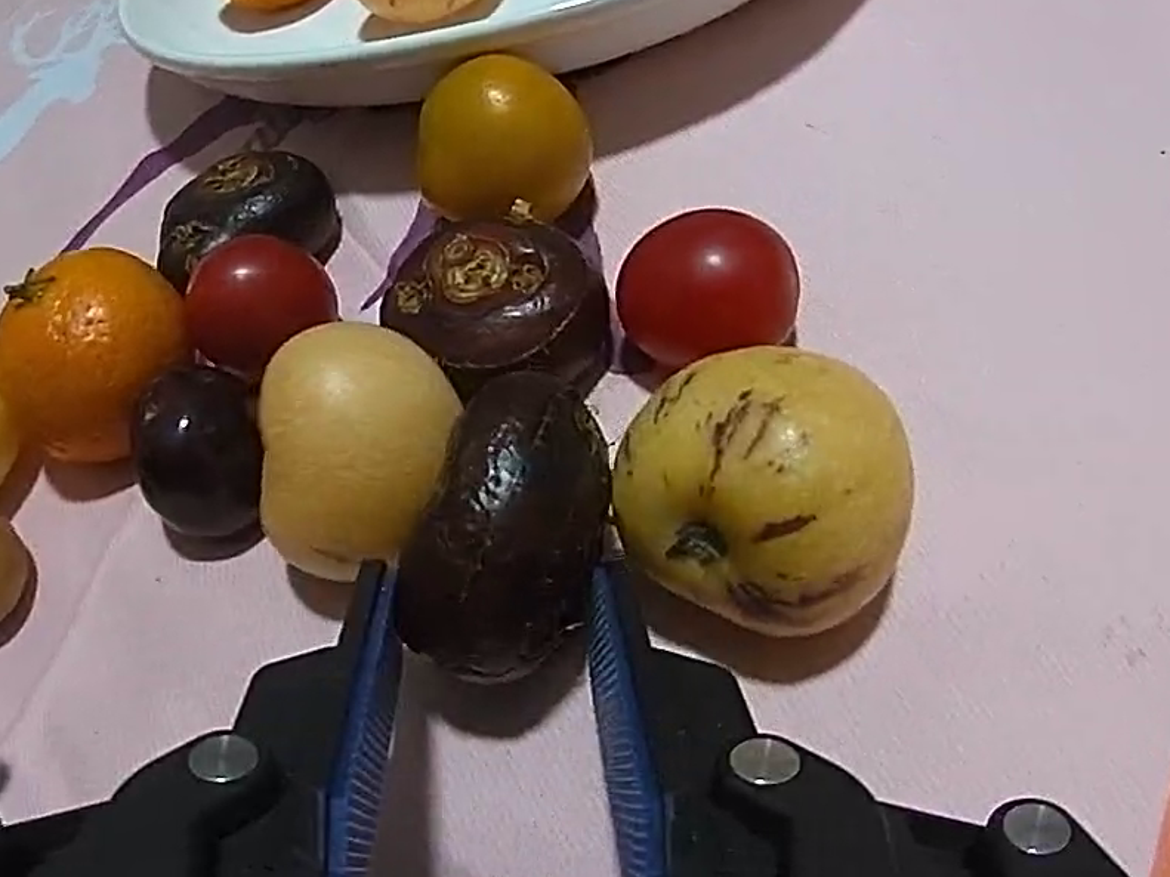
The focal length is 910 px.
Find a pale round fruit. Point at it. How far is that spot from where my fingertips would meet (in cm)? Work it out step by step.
Where the fingertips would meet: at (505, 610), depth ≈ 12.9 cm
Pale round fruit: at (355, 447), depth ≈ 13.1 cm
Forward = object depth - fingertip depth = 13.1 - 12.9 = 0.2 cm
Right of the fingertips ≈ -2.2 cm
Down from the fingertips ≈ -2.4 cm
Distance = sqrt(forward^2 + right^2 + down^2) = sqrt(0.2^2 + (-2.2)^2 + (-2.4)^2) = 3.3 cm
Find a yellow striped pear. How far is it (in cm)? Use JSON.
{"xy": [766, 487], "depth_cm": 10.4}
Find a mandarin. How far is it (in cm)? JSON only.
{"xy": [89, 351], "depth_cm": 16.4}
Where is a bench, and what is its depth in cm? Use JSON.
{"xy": [1010, 181], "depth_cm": 16.8}
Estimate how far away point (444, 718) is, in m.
0.131
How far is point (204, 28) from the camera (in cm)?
27.8
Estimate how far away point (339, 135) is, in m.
0.238
